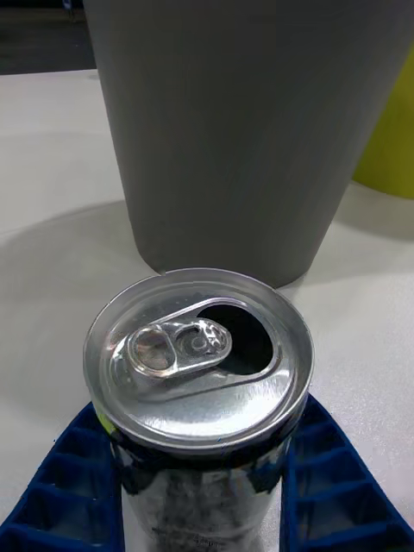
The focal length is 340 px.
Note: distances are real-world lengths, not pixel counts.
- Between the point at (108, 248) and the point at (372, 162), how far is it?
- Somewhere around 28.9 cm.
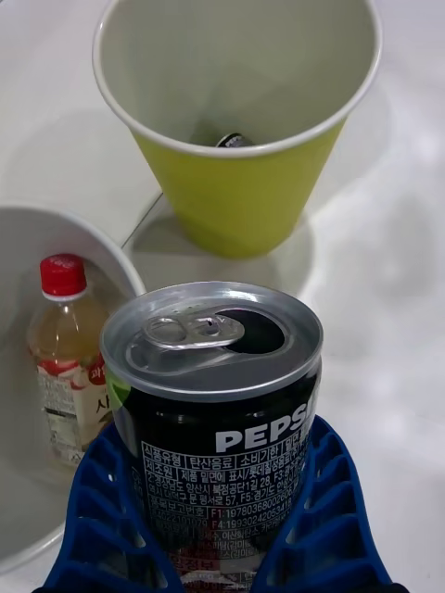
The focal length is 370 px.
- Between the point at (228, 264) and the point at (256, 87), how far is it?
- Somewhere around 19.8 cm.
